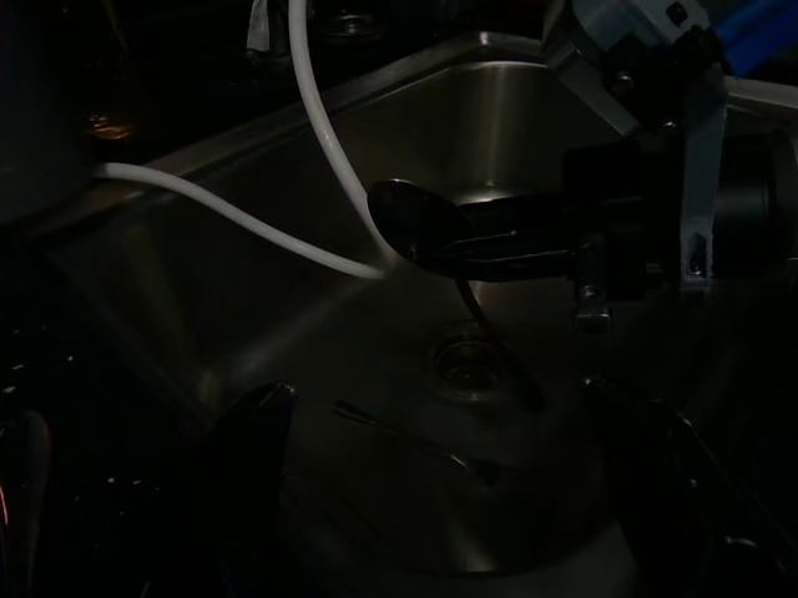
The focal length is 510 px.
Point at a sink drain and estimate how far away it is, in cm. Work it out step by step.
Location: (466, 366)
Edge pixels: (431, 371), (498, 354)
Apparent span = √((498 − 431)² + (371 − 354)²) = 69 px
Real span ≈ 7.0 cm
Depth = focal length × real span ÷ apparent span = 510 × 7.0 ÷ 69 = 51.7 cm
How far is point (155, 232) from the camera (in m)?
0.362
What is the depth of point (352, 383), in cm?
46.7
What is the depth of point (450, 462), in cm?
41.8
